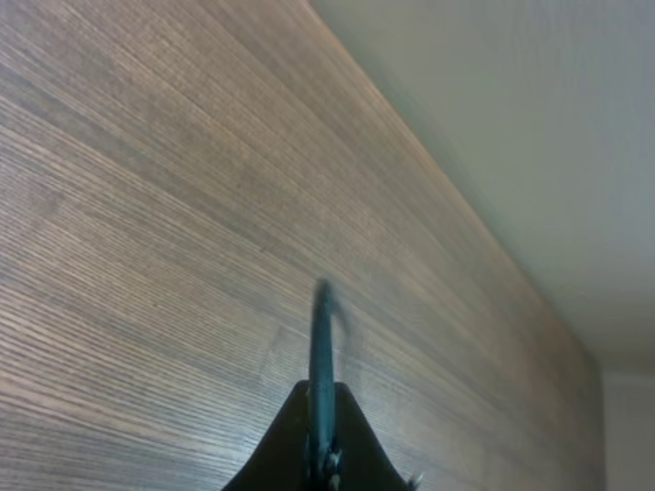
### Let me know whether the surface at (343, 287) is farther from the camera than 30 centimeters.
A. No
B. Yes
B.

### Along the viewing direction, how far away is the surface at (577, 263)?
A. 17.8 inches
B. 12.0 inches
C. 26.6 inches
C.

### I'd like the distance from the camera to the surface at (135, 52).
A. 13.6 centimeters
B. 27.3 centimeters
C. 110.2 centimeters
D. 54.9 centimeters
B.

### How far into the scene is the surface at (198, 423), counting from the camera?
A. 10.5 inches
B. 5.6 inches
A.

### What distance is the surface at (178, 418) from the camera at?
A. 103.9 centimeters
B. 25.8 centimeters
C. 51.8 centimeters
B.

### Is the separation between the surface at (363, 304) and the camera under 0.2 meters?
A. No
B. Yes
A.

